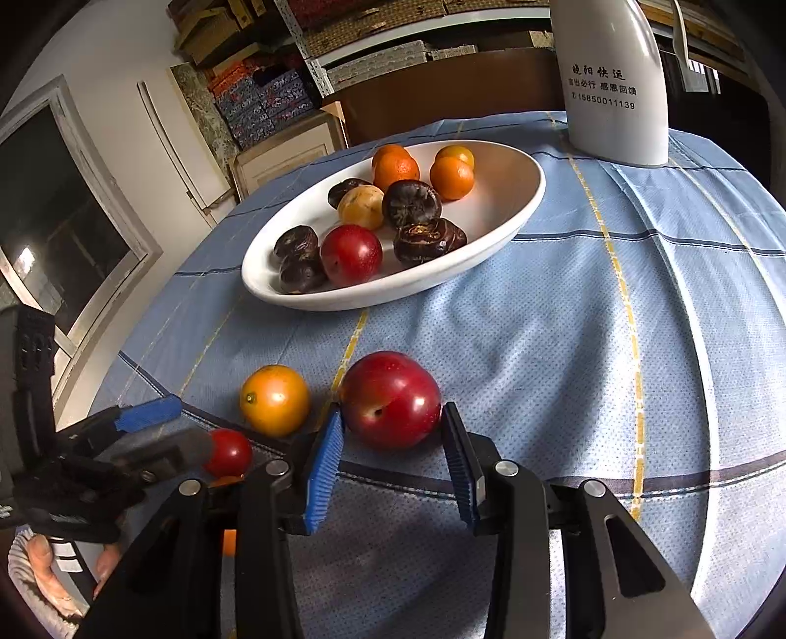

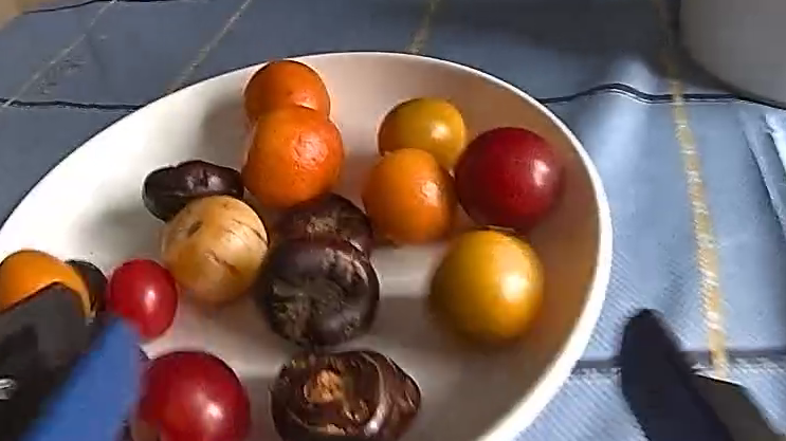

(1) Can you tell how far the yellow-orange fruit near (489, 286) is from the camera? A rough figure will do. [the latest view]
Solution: 8 inches
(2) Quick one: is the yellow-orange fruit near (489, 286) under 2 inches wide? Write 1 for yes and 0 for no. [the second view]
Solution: 1
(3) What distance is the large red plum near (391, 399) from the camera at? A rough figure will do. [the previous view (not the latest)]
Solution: 4 inches
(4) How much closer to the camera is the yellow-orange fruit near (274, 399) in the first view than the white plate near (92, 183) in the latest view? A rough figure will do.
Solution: 7 inches
